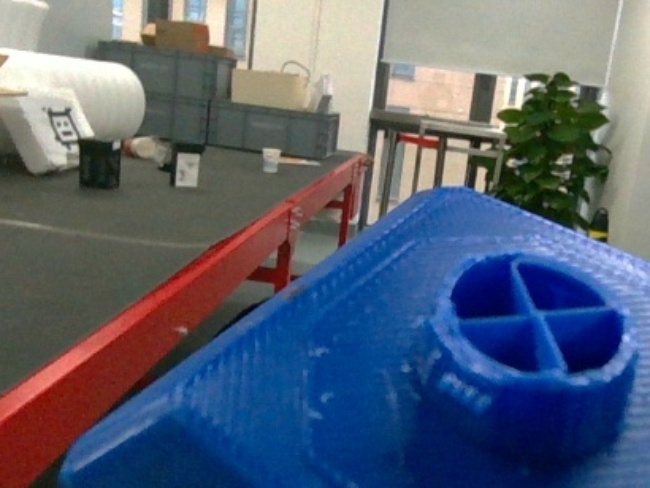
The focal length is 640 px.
what depth is pixel x=365, y=354 at
1. 44.9 centimeters
2. 25.9 centimeters
3. 14.9 centimeters
4. 8.6 centimeters
Answer: 4
Determine whether pixel x=75, y=404 or pixel x=631, y=305 is closer to the camera.
1. pixel x=75, y=404
2. pixel x=631, y=305
Answer: 2
Need the farther of pixel x=92, y=157 and pixel x=254, y=381 from the camera.
1. pixel x=92, y=157
2. pixel x=254, y=381
Answer: 1
